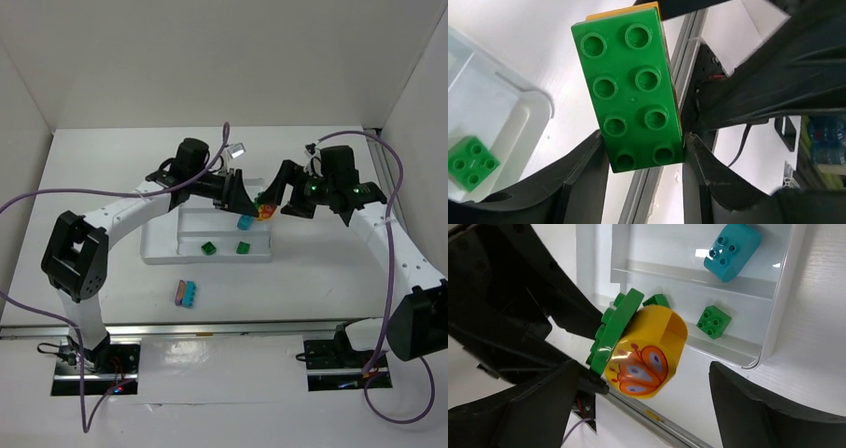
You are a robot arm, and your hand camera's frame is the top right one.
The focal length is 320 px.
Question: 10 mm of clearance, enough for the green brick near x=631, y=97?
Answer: Nope

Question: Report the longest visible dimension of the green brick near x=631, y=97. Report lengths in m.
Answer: 0.063

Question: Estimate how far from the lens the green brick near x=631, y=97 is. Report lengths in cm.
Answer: 12.3

